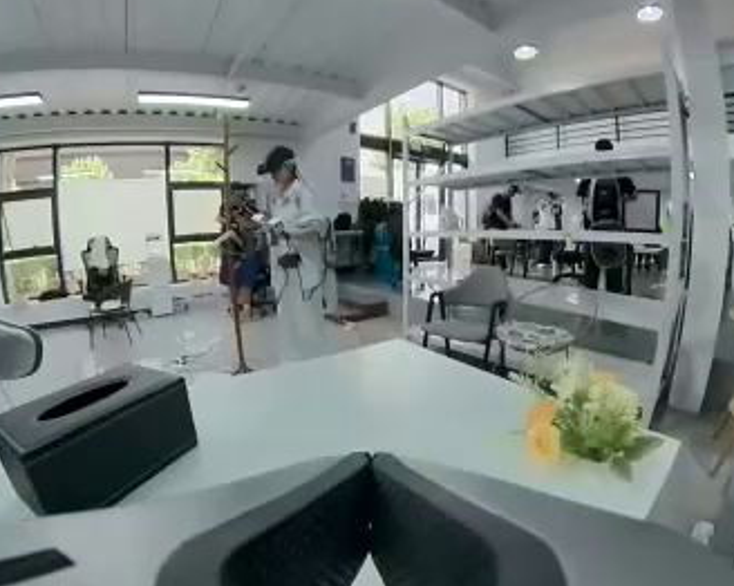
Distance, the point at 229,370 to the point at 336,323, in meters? about 1.35 metres
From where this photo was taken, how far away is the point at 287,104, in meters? about 4.41 metres
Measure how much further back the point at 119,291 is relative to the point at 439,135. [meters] about 0.56 metres
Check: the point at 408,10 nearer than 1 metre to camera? no
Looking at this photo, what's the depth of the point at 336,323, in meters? about 3.71 metres
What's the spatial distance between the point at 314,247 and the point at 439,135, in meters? about 1.48 metres
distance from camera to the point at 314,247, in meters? about 2.11 metres
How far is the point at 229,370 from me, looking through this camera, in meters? about 2.67 metres
